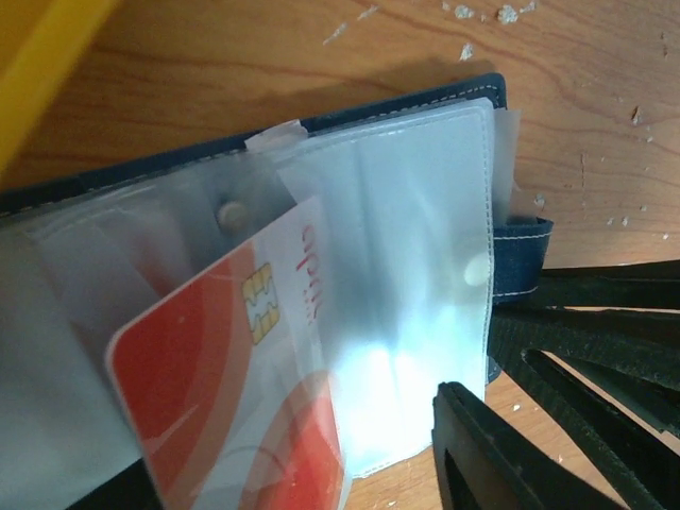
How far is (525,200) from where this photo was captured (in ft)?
0.444

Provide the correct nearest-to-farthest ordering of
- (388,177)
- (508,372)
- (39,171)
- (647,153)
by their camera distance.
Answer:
(39,171), (388,177), (508,372), (647,153)

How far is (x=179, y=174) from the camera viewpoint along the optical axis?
0.077 m

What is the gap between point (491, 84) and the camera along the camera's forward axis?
0.110 metres

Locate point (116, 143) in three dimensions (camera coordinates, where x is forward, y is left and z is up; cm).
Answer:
(7.2, 3.9, 2.0)

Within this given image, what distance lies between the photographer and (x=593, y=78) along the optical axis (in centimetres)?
13.4

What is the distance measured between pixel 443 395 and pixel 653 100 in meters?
0.148

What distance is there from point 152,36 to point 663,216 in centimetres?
22.1

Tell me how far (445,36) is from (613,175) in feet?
0.334

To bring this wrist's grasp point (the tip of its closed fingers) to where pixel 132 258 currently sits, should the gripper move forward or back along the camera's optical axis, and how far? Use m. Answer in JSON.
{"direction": "back", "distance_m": 0.020}

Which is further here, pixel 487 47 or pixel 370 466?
pixel 370 466

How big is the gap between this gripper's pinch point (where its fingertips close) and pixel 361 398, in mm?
21

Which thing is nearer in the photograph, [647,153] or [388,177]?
[388,177]

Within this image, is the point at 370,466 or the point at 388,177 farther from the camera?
the point at 370,466

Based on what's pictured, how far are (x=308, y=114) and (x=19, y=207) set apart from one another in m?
0.055

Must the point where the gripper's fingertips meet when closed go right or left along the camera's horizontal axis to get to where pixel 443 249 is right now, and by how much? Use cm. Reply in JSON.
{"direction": "right", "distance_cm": 2.6}

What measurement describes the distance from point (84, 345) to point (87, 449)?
0.023 meters

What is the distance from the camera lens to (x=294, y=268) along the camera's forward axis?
0.282 ft

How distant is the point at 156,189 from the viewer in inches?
2.95

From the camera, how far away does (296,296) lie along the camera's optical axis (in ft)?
0.290

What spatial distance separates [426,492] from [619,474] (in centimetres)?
7.8

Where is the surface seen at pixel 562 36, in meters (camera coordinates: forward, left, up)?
(0.120, -0.066, 0.064)

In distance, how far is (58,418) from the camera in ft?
0.252

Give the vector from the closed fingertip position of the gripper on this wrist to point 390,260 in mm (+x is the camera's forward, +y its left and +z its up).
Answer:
(6, -12, 34)

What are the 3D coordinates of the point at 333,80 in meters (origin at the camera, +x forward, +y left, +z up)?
(0.089, 0.001, 0.038)

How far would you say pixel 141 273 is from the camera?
3.00 inches

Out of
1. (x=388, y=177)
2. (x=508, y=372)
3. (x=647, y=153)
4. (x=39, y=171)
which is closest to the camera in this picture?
(x=39, y=171)
